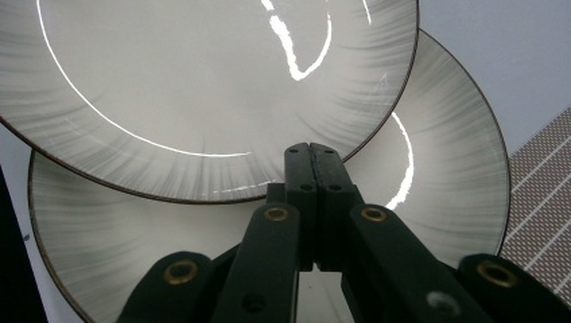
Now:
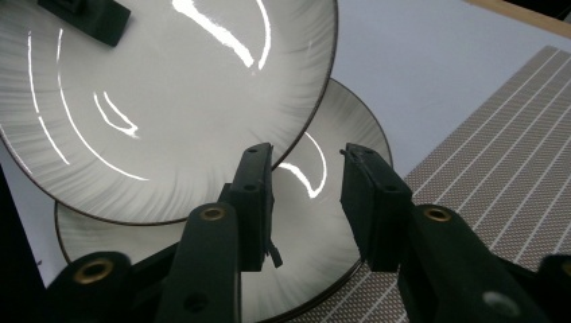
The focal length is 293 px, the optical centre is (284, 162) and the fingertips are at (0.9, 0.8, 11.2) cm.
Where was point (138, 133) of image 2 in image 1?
[148, 88]
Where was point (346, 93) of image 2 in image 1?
[438, 52]
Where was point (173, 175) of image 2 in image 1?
[198, 146]
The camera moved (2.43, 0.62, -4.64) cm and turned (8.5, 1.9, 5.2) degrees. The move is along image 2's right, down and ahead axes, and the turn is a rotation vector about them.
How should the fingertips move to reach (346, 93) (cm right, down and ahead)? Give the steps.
Same point in image 1: (438, 52)
Lens distortion: small
Corrected for the turn = (438, 52) rotated by (-8.5, -1.9, -5.2) degrees = (411, 89)
Disparity in x = 411 - 346 = 65 px
Pixels from centre = 411 - 284 = 127 px
Depth = (focal length * move right - pixels from centre * move ahead) / disparity = (293 * 2.43 - 127 * (-4.64)) / 65 = (711.99 - (-589.28)) / 65 = 1301.27 / 65 = 20.0 cm
Right of the camera = (x - centre x) * depth / focal length = (346 - 284) * 20.0 / 293 = 4.2 cm
Down from the camera = (y - centre y) * depth / focal length = (93 - 162) * 20.0 / 293 = -4.7 cm
Offset = (right, down, depth) - fingertips = (4.2, -4.7, 20.0) - (0.9, 0.8, 11.2) = (3.3, -5.5, 8.8) cm
Between the fingers? no
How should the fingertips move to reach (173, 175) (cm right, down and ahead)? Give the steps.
Same point in image 1: (198, 146)
Lens distortion: small
Corrected for the turn = (198, 146) rotated by (-8.5, -1.9, -5.2) degrees = (188, 198)
Disparity in y = 198 - 175 = 23 px
Pixels from centre = 198 - 162 = 36 px
Depth = (focal length * move down - pixels from centre * move ahead) / disparity = (293 * 0.62 - 36 * (-4.64)) / 23 = (181.66 - (-167.04)) / 23 = 348.7 / 23 = 15.2 cm
Right of the camera = (x - centre x) * depth / focal length = (173 - 284) * 15.2 / 293 = -5.8 cm
Down from the camera = (y - centre y) * depth / focal length = (175 - 162) * 15.2 / 293 = 0.7 cm
Offset = (right, down, depth) - fingertips = (-5.8, 0.7, 15.2) - (0.9, 0.8, 11.2) = (-6.7, -0.1, 4.0) cm
Between the fingers? no
